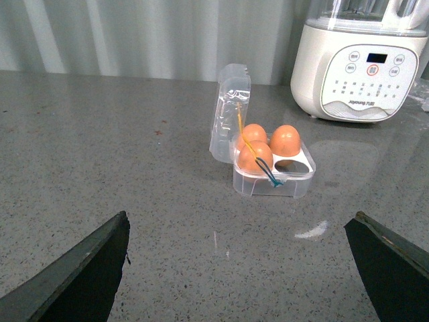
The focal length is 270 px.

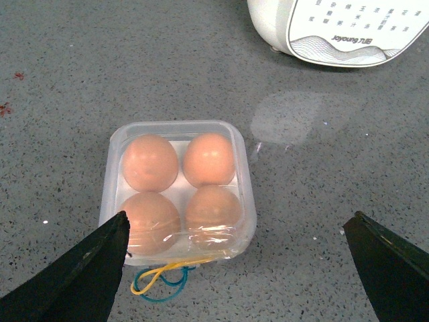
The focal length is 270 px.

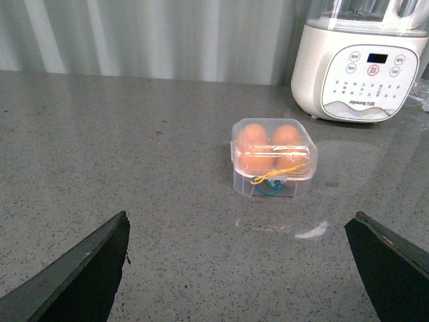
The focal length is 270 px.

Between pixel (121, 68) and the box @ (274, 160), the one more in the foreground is the box @ (274, 160).
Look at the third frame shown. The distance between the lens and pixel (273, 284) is 23.1cm.
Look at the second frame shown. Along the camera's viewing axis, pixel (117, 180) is 17.8cm out.
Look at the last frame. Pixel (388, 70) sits 45.3cm from the camera.
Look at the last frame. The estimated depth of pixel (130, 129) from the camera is 47.0cm.
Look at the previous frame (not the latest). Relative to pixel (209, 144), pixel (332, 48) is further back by 11.0cm.
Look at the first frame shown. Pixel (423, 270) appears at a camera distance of 7.0cm.
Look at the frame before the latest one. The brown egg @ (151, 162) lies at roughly 18.0cm from the camera.
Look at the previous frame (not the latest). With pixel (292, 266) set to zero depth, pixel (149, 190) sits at -3.9cm.
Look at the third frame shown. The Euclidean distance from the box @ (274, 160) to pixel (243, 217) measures 7.5cm.
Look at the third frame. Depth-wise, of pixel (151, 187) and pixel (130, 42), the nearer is pixel (151, 187).
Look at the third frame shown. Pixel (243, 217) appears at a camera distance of 29.9cm.
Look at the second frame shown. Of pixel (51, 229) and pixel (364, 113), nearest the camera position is pixel (51, 229).
